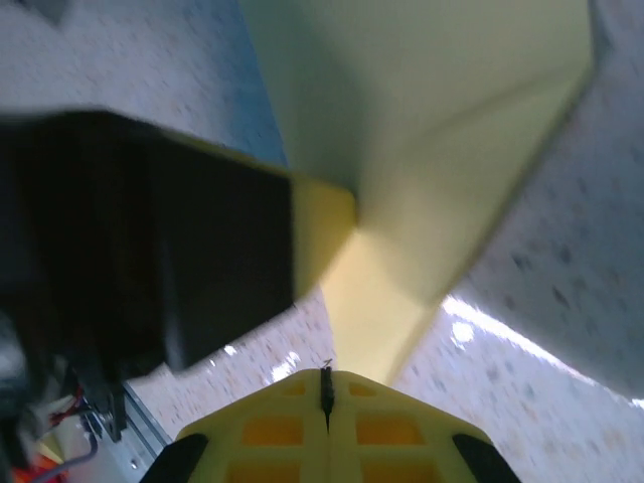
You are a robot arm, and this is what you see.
- Which is closer to the camera if you compare the surface at (393, 195) and the surface at (195, 431)? Format: JSON
- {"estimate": "surface at (195, 431)"}
- How far from the surface at (195, 431) is the surface at (50, 237) (cm)? Format: JSON
- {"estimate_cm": 4.1}
- What's the camera's distance to the surface at (273, 394) (cm)? Format: JSON
- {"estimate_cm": 7.7}
